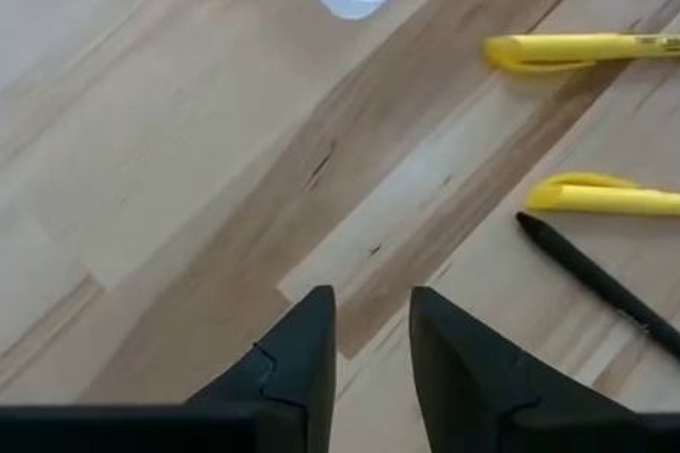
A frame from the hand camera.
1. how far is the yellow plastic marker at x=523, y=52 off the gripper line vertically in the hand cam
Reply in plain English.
On the wrist cam picture, the yellow plastic marker at x=523, y=52 is away from where the fingers aim, vertically, by 0.055 m up.
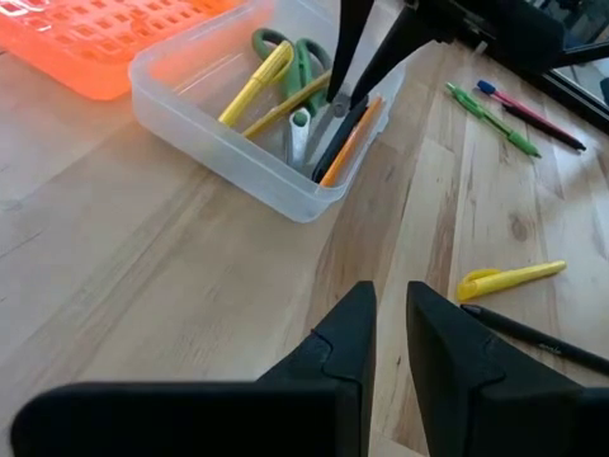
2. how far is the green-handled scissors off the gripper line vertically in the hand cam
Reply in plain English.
On the wrist cam picture, the green-handled scissors are away from where the fingers aim, vertically, by 0.091 m up.
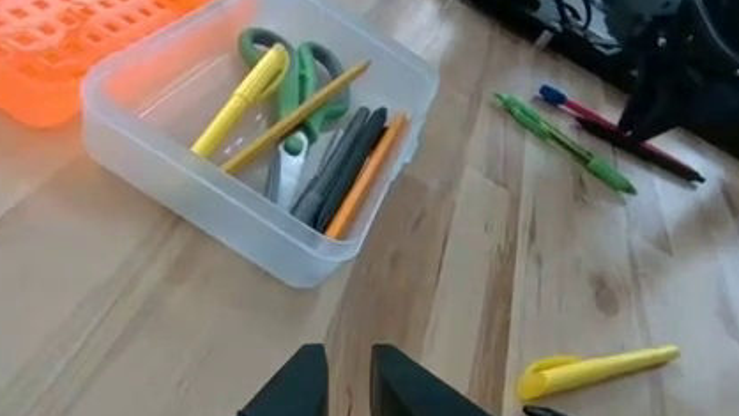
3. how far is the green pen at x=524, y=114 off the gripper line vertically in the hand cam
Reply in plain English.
On the wrist cam picture, the green pen is away from where the fingers aim, vertically, by 0.019 m up.
